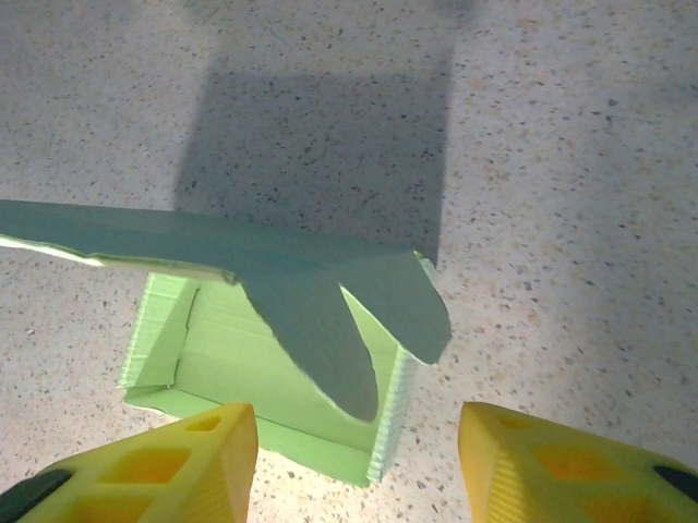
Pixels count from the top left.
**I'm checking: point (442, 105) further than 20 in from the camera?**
no

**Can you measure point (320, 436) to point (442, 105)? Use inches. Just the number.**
7.9

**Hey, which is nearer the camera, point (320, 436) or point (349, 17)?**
point (320, 436)

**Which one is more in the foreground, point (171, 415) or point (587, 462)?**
point (587, 462)

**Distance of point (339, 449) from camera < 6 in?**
no

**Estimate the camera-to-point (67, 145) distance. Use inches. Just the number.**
13.5

